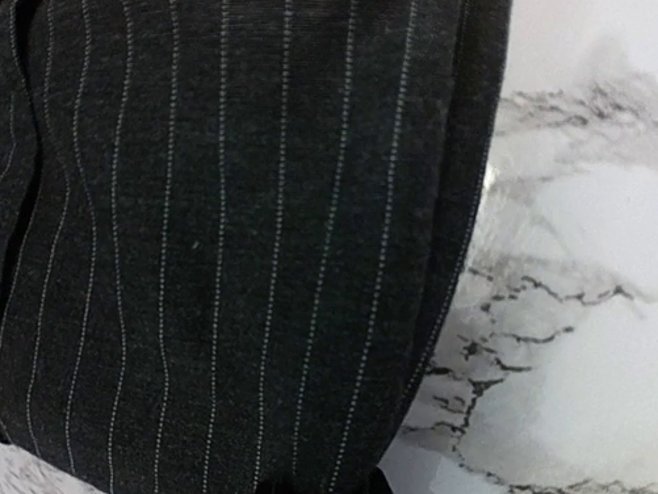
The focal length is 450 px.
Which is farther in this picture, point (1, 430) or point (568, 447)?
point (1, 430)

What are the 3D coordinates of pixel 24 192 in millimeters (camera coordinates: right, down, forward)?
(-89, -17, 112)

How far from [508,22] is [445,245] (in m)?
0.07

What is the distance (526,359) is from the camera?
0.09m

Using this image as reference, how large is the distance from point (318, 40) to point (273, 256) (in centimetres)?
5.0

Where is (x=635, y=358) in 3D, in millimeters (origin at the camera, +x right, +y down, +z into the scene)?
(71, 24, 86)

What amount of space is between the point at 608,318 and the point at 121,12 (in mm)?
143

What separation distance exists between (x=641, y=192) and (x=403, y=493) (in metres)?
0.09

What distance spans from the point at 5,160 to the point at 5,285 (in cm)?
4.0

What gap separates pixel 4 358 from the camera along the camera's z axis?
106 mm

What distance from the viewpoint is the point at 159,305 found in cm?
10.1

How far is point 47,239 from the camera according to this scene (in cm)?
11.0

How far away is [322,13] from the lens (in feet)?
0.31

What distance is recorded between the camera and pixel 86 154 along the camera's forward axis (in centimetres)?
10.7

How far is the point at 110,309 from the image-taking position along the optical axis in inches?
4.08

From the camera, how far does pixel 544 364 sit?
0.09 metres

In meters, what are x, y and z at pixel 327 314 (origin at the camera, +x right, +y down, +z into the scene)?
(0.000, 0.014, 0.091)

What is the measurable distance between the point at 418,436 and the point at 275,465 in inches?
1.28

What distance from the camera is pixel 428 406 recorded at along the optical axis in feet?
0.31

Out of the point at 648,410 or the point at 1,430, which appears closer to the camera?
the point at 648,410
